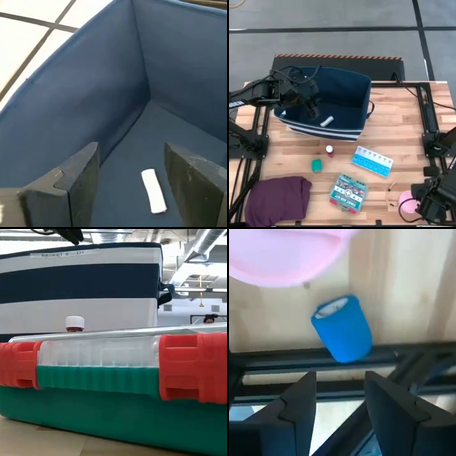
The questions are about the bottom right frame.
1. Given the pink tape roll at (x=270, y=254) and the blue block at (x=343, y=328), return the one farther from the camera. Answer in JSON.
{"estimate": "blue block"}
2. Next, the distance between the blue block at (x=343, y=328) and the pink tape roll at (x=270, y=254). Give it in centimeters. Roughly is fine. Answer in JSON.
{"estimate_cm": 10}
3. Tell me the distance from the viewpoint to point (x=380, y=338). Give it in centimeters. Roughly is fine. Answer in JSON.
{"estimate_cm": 25}
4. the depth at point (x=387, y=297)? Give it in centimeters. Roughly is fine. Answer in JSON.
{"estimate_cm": 22}
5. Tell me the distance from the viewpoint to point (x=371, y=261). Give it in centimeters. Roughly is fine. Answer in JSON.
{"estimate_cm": 20}
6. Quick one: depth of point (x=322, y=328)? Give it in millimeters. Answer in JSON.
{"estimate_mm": 195}
